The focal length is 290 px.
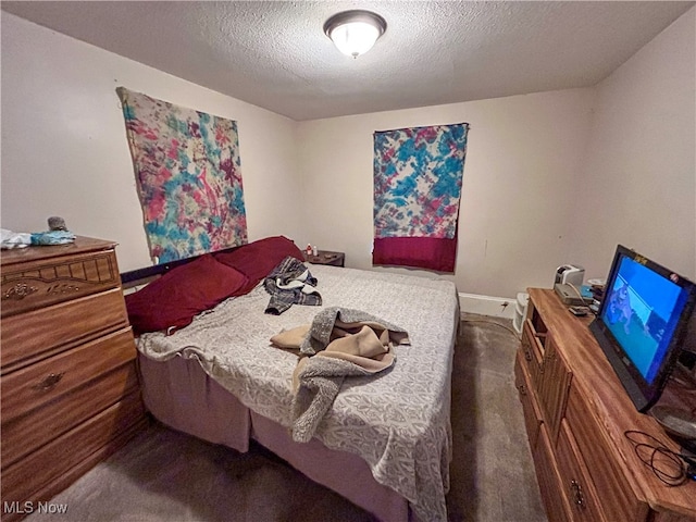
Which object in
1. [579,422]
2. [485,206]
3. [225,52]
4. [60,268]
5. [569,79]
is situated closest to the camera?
[579,422]

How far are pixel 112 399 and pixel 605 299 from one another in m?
2.61

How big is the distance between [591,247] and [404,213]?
5.56 feet

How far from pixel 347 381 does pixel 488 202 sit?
8.28ft

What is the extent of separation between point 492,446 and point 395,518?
2.66 ft

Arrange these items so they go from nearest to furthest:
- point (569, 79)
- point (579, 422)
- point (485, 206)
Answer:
point (579, 422), point (569, 79), point (485, 206)

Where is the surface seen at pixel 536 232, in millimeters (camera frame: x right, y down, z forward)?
(1877, -287, 2889)

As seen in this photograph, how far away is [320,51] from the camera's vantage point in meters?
1.78

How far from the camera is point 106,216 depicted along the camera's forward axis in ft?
6.09

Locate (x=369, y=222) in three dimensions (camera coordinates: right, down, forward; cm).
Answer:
(26, -47, 354)

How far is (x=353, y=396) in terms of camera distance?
1.18 m

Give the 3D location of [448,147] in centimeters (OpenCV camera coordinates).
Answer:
(103, -117, 298)

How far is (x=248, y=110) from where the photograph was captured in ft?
9.42

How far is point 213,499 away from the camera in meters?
1.35

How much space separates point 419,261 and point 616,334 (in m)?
2.18

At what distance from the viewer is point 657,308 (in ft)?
3.24

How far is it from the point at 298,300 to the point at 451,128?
7.54 feet

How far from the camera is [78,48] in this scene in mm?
1648

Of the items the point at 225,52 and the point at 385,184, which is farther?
the point at 385,184

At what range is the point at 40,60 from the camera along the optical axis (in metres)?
1.52

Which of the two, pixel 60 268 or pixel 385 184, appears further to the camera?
pixel 385 184

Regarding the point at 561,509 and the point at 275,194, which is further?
the point at 275,194

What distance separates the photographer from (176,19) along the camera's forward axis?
1428 mm
